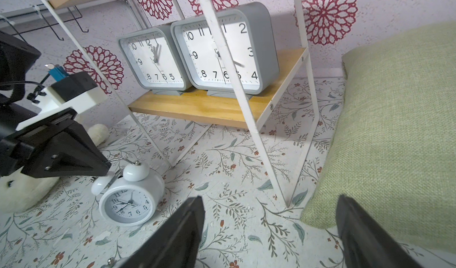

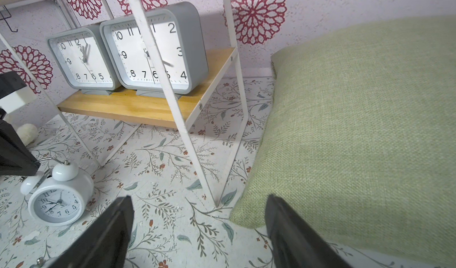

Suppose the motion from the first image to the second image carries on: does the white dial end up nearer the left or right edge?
Left
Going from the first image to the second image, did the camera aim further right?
Yes
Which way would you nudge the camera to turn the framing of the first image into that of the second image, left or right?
Right
